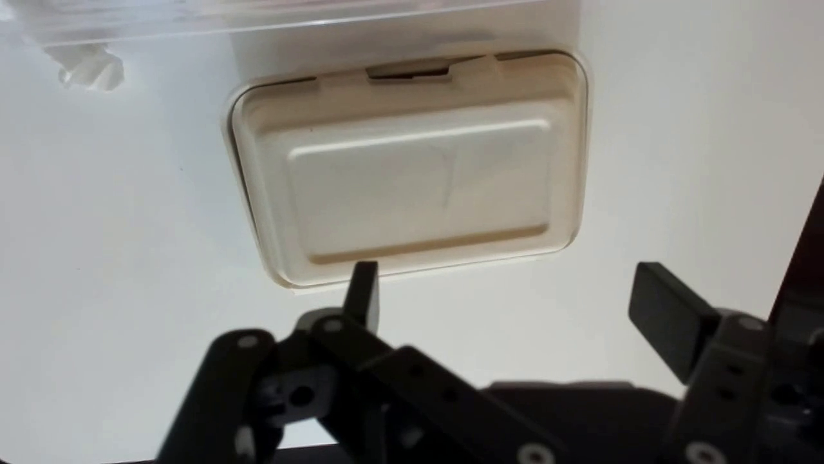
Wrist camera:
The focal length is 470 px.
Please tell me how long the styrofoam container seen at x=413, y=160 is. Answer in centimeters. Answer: My estimate is 22.4 cm.
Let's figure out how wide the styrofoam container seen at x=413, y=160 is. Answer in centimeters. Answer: 14.6 cm wide.
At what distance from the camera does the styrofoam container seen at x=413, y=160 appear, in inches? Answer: That's 11.7 in.
